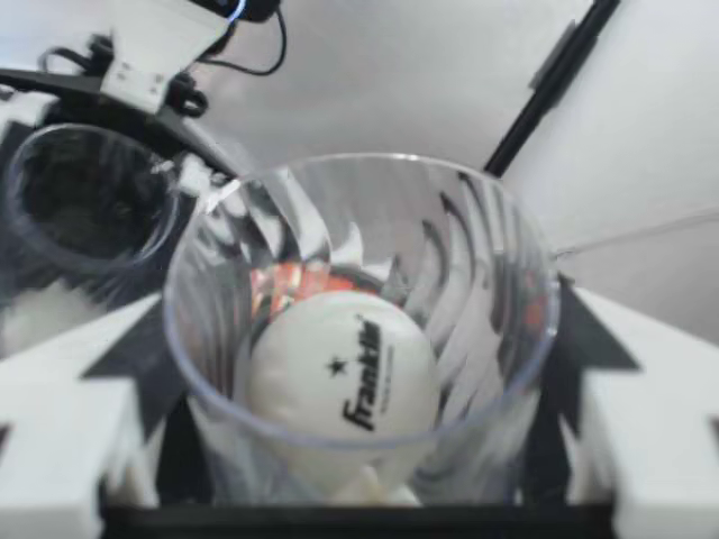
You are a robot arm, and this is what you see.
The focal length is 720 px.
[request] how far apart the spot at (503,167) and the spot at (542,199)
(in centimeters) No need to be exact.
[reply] Roughly 7 centimeters.
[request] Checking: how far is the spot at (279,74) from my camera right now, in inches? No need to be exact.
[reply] Looks like 38 inches.
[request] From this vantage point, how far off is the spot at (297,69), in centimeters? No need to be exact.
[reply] Maybe 96 centimeters.
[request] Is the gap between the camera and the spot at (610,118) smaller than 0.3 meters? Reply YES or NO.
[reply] NO
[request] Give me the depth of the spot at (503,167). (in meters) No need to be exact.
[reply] 0.90 meters, roughly.
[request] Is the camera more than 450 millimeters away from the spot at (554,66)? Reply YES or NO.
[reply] YES
